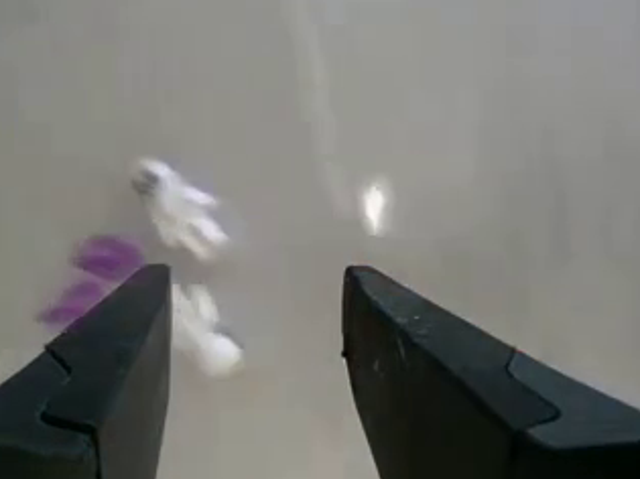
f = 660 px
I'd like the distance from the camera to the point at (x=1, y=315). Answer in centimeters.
That's 22.0 centimeters.
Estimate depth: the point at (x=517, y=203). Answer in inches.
Estimated at 7.3 inches.
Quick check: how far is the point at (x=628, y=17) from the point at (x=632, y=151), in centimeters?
Looks like 3.4 centimeters.
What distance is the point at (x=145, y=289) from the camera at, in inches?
Looks like 3.7 inches.
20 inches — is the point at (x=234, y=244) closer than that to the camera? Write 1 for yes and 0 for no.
1
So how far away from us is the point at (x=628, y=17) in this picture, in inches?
I'd say 7.0 inches.
